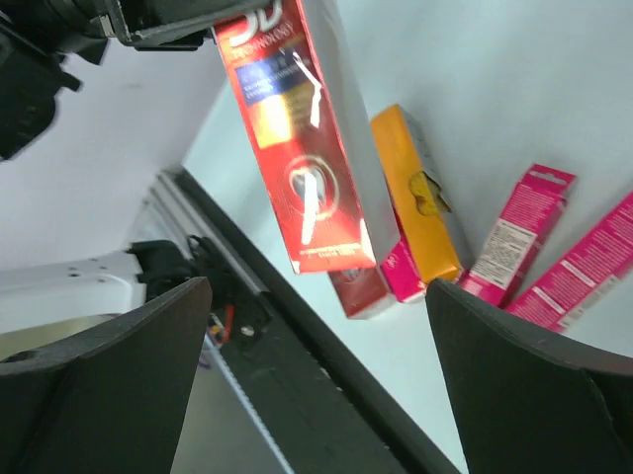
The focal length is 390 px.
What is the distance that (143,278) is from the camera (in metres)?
0.445

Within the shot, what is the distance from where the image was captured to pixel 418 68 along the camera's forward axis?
451 mm

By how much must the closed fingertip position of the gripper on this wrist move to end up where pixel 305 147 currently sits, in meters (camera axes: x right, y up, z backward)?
(-0.007, 0.065, -0.052)

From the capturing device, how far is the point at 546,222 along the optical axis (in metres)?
0.324

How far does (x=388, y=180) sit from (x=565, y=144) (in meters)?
0.163

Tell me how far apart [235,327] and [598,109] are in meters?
0.487

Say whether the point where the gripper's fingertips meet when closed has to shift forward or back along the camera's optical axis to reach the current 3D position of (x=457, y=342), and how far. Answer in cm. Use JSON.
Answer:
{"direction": "back", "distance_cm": 3.3}

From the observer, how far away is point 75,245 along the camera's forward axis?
732 mm

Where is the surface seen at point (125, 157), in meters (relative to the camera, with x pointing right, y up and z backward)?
(-0.352, 0.148, -0.691)

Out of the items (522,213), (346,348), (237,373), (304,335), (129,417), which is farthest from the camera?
(237,373)

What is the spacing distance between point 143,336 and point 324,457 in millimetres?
418

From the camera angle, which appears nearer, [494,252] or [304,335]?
[494,252]

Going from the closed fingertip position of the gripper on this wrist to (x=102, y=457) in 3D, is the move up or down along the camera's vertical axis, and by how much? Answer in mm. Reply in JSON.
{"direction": "down", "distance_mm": 28}

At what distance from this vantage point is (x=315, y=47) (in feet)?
0.601

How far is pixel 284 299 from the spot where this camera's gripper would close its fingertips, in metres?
0.388

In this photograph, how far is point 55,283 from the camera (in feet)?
1.290

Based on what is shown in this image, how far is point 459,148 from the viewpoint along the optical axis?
0.408 metres

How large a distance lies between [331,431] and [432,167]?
31.6cm

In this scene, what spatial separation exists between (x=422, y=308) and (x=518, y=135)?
196 mm

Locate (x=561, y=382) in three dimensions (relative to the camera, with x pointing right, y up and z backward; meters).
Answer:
(0.041, -0.025, -0.066)

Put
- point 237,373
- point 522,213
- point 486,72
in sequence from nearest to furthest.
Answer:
point 522,213 < point 486,72 < point 237,373

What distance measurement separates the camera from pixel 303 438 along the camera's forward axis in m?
0.462

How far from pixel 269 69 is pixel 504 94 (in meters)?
0.293

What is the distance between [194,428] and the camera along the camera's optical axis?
58.1cm

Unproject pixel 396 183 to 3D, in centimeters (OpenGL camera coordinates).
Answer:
(7.6, 5.7, -39.1)

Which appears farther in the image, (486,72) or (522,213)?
(486,72)

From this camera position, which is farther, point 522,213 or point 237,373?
point 237,373
